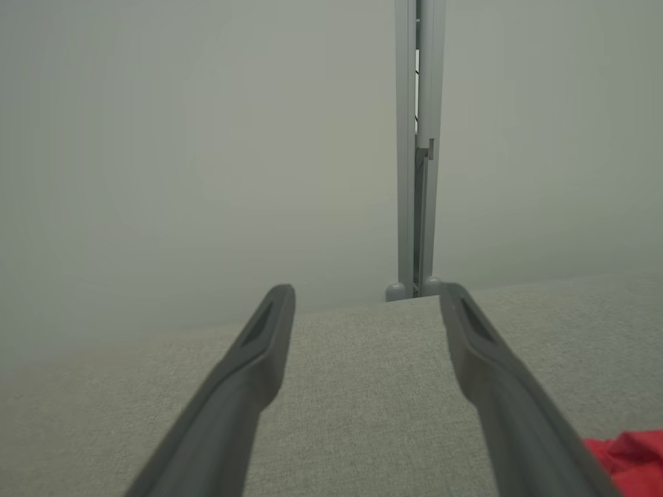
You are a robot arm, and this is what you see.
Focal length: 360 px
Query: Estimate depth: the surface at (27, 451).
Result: 26.8 centimetres
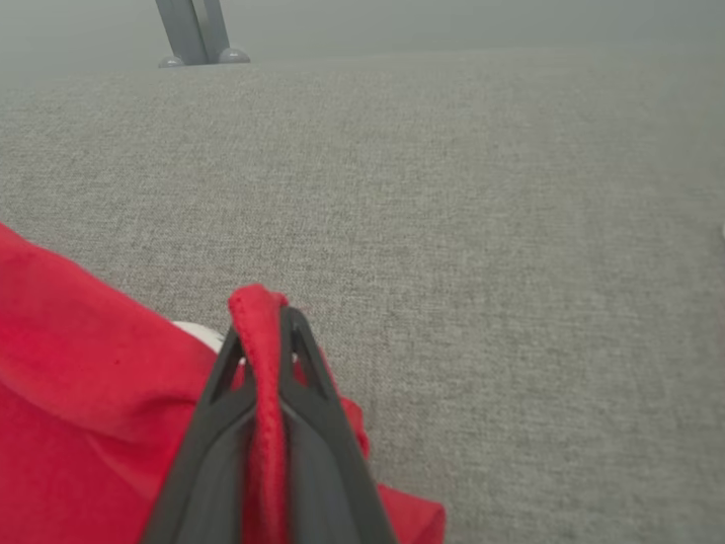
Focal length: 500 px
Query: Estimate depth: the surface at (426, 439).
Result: 13.1 centimetres
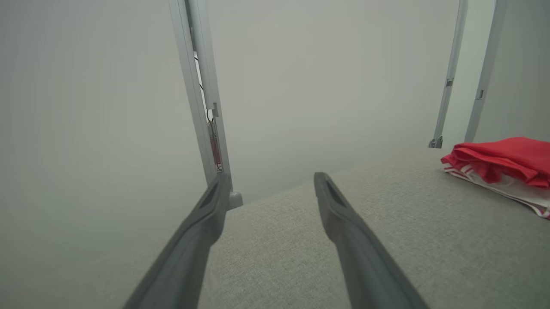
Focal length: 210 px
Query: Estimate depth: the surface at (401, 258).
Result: 21.1 centimetres
